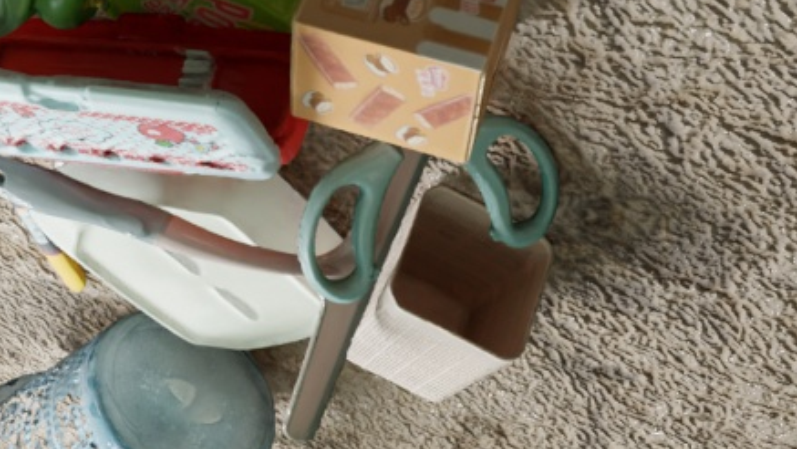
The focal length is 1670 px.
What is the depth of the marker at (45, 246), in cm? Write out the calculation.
Edge pixels: (15, 212), (85, 287)
Physical size parallel to the image plane ≈ 7.5 cm
Size in the image = √((85 − 15)² + (287 − 212)²) = 103 px
Distance = focal length × physical size / size in the image = 1670 × 7.5 / 103 = 121.6 cm
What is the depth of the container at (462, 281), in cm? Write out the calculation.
Edge pixels: (480, 203), (391, 382)
Physical size parallel to the image plane ≈ 12.3 cm
Size in the image = √((480 − 391)² + (382 − 203)²) = 200 px
Distance = focal length × physical size / size in the image = 1670 × 12.3 / 200 = 102.7 cm
